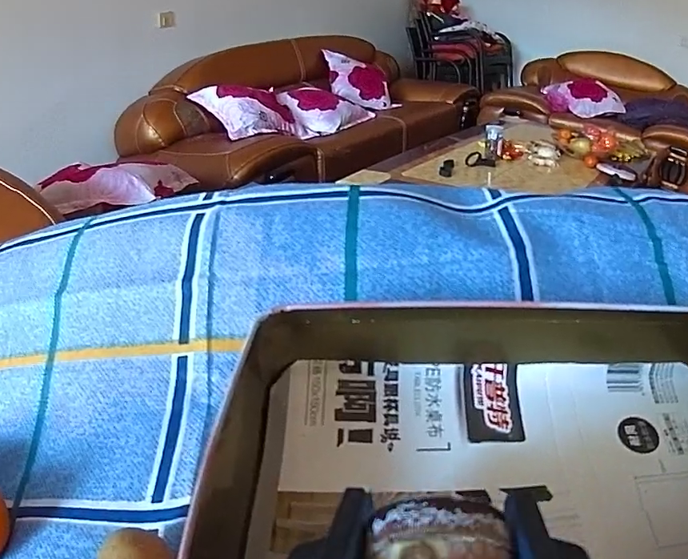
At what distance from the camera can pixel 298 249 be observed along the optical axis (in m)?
0.232

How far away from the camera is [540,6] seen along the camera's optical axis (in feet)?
11.028

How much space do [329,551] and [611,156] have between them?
193.8 cm

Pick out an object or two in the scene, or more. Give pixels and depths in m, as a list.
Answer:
- metal tin tray [227,441]: 0.136 m

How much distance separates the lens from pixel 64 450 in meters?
0.189

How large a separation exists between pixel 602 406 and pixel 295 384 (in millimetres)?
128

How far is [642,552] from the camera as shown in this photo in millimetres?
121

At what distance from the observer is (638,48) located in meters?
3.068

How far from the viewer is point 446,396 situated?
0.622ft

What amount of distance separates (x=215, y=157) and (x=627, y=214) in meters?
1.760

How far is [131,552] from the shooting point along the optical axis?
0.126 meters

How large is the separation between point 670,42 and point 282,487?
13.772ft

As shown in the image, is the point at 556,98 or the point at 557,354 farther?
the point at 556,98

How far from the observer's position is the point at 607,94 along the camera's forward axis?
2765mm

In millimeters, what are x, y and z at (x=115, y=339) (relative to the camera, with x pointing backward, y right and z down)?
(-222, -113, 24)

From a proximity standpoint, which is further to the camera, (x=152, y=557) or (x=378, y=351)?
(x=378, y=351)

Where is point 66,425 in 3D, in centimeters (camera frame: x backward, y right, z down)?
(-19.8, -13.4, 6.0)

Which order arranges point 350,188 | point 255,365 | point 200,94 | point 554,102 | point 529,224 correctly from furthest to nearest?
point 554,102
point 200,94
point 350,188
point 529,224
point 255,365
